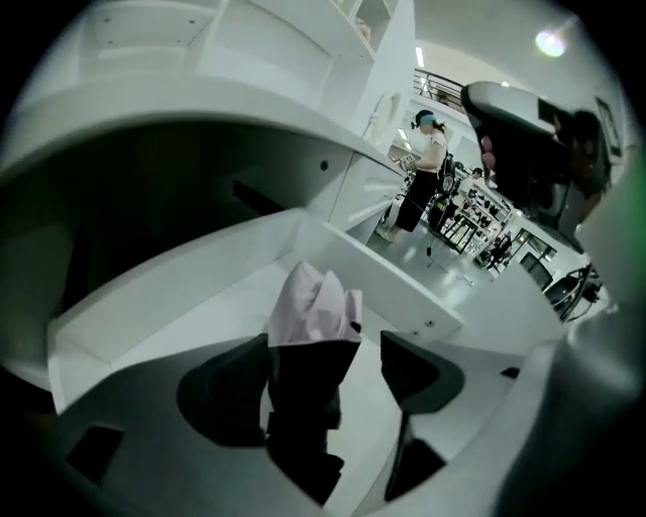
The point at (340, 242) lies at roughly 243mm from the camera.
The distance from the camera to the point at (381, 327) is 232mm.
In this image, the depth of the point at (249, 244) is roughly 198mm.
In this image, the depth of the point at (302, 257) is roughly 293mm.
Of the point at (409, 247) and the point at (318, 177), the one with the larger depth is the point at (409, 247).
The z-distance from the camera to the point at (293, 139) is 229mm.
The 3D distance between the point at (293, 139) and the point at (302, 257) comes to 222mm.
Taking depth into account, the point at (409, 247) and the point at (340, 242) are 1940mm apart.
